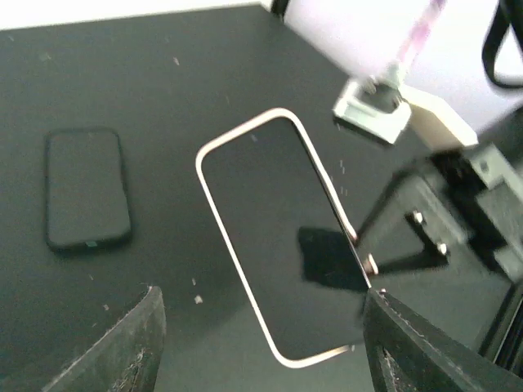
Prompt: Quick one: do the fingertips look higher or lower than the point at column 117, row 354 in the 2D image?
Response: Higher

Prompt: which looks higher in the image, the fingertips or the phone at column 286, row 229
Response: The phone at column 286, row 229

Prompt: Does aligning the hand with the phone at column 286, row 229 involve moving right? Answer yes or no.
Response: Yes

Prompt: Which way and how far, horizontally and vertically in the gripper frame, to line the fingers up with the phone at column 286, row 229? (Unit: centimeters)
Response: Right 1.3 centimeters, down 3.0 centimeters

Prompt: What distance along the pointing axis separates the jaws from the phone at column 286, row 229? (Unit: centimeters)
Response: About 9.7 centimeters

